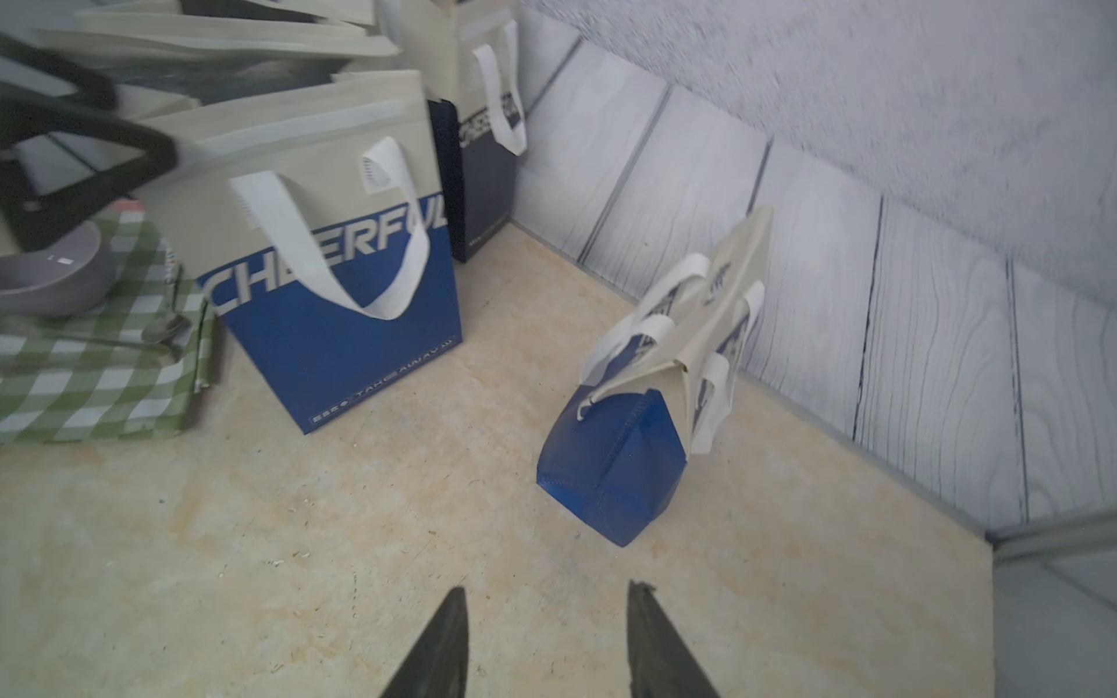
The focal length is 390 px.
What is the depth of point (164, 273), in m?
0.449
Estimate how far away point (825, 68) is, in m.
0.355
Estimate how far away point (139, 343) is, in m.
0.404
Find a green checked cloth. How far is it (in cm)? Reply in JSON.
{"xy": [118, 398], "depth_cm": 37.2}
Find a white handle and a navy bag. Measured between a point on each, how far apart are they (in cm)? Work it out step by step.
White handle: at (269, 207), depth ≈ 25.3 cm
Navy bag: at (649, 405), depth ≈ 26.6 cm
Offset in the image plane ≈ 27.7 cm
Depth offset = 26.6 − 25.3 = 1.3 cm
Straight-line distance = √(offset in the image plane² + depth offset²) = √(27.7² + 1.3²) = 27.7 cm
